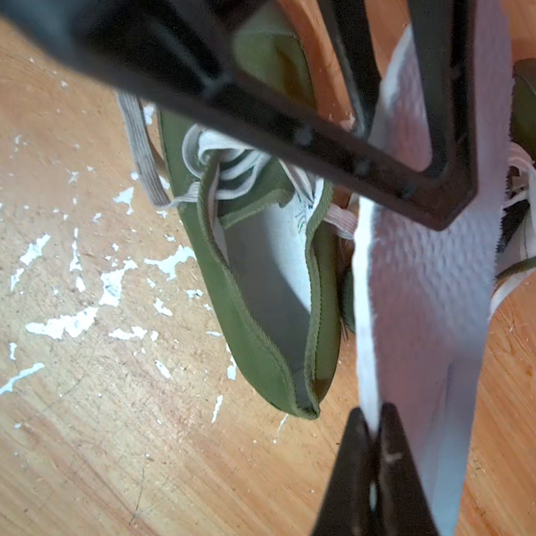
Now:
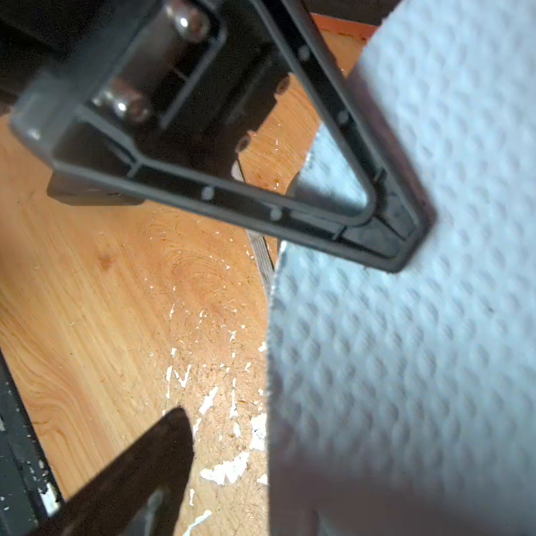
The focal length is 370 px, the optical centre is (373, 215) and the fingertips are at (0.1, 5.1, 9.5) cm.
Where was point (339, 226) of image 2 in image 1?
[413, 188]
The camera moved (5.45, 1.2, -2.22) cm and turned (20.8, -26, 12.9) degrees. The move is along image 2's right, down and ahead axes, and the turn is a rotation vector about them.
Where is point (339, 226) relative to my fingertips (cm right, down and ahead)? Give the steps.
In image 1: (413, 188)
Lens distortion: small
Without the rotation = (413, 188) rotated by (-20.8, 26, -12.9) degrees = (620, 302)
Shift in x = 620 - 339 = 281 px
Pixels from centre = 620 - 373 = 247 px
Depth = (focal length × move right - pixels from centre × move ahead) / shift = (370 × 5.45 - 247 × (-2.22)) / 281 = (2016.5 - (-548.34)) / 281 = 2564.84 / 281 = 9.1 cm
Right of the camera = (x - centre x) × depth / focal length = (339 - 373) × 9.1 / 370 = -0.8 cm
Down from the camera = (y - centre y) × depth / focal length = (226 - 215) × 9.1 / 370 = 0.3 cm
Offset = (right, down, depth) - fingertips = (-0.8, 0.3, 9.1) - (0.1, 5.1, 9.5) = (-0.9, -4.8, -0.4) cm
Between the fingers? no
